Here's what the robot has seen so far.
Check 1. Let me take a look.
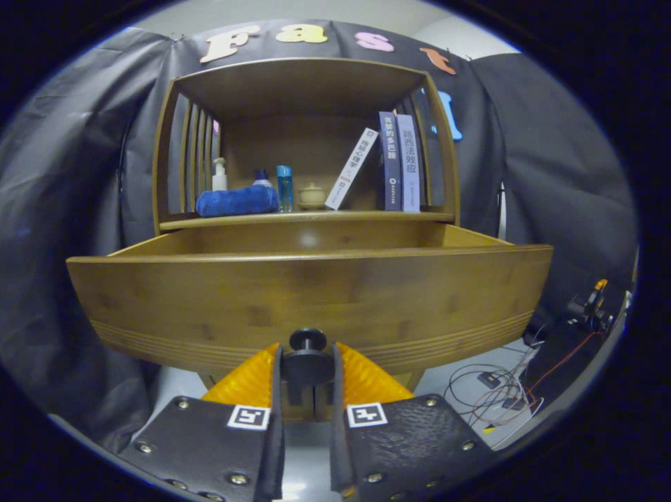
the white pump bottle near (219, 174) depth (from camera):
55 centimeters
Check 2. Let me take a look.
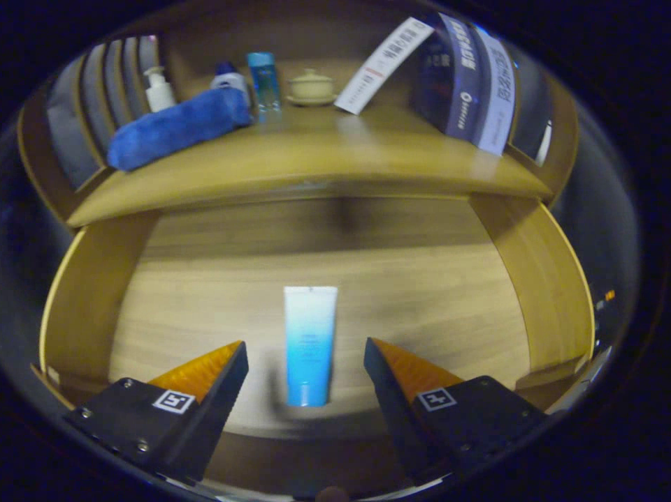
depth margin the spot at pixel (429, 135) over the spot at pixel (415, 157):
5 centimeters
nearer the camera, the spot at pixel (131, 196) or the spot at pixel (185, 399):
the spot at pixel (185, 399)
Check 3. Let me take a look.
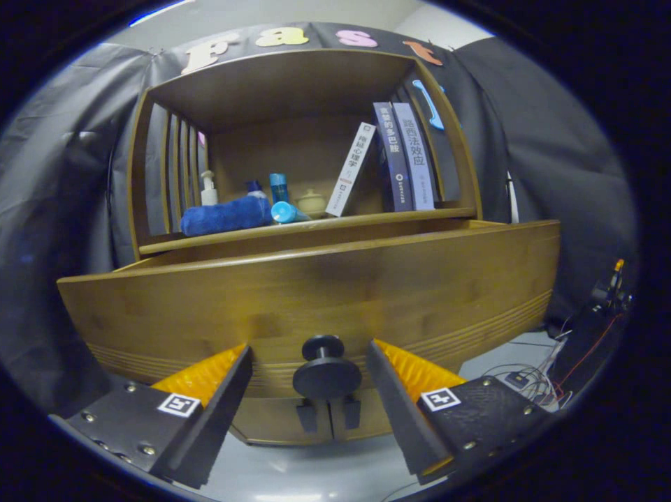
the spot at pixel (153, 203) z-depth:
55 centimeters
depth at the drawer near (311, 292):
14 centimeters
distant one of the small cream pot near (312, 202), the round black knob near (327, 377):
the small cream pot
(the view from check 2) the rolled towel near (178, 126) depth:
16 centimeters
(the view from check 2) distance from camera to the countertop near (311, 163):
16 centimeters
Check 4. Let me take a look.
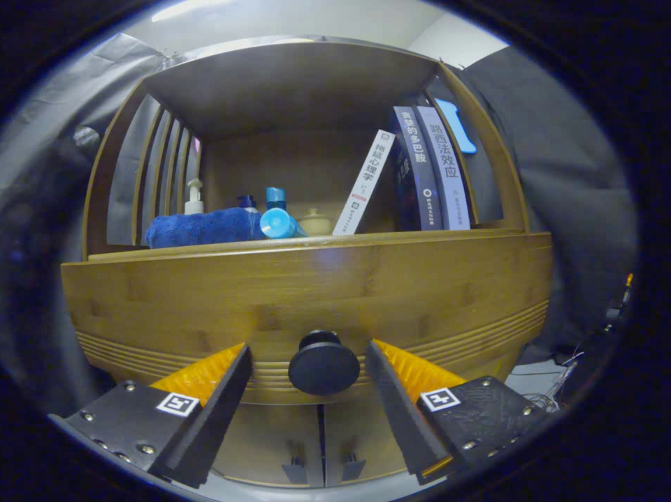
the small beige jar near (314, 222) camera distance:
44 centimeters
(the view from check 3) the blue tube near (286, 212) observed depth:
33 centimeters
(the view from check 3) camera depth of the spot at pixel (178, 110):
35 centimeters
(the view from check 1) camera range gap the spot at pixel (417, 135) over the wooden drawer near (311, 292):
30 centimeters
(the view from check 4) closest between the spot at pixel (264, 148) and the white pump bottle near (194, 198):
the white pump bottle near (194, 198)
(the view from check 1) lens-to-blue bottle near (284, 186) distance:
60 centimeters
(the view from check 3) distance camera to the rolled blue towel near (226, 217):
37 centimeters
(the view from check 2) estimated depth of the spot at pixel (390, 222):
31 centimeters
